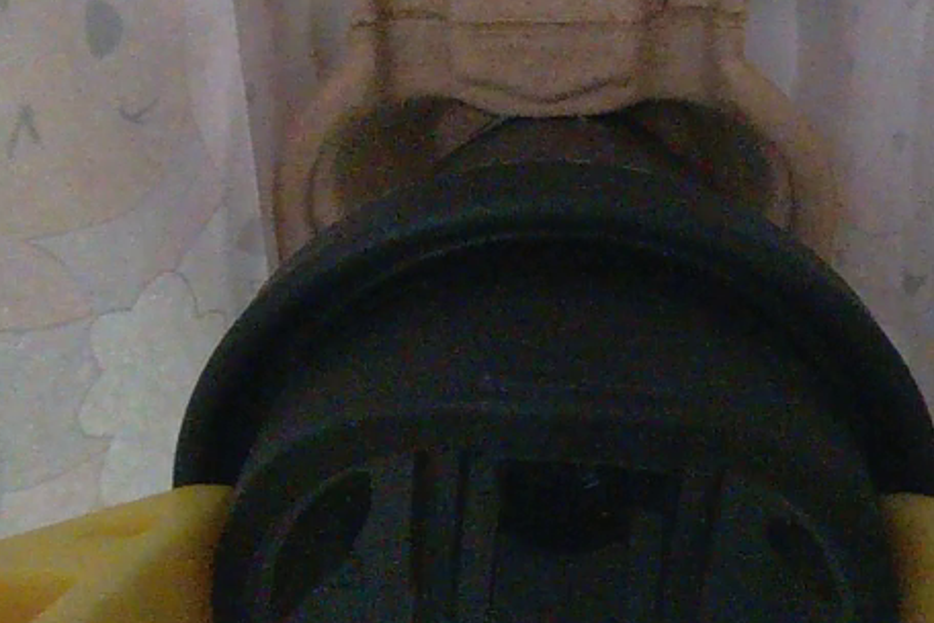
In the tool frame, the up-or-down offset from the tool line to the takeout coffee at <511, 447> is 1 inch up.
For the jaws to point directly at the cardboard carrier at <539, 17>, the camera frame direction is up.
In image space, the end effector points at the black lid at <549, 343> after moving up.
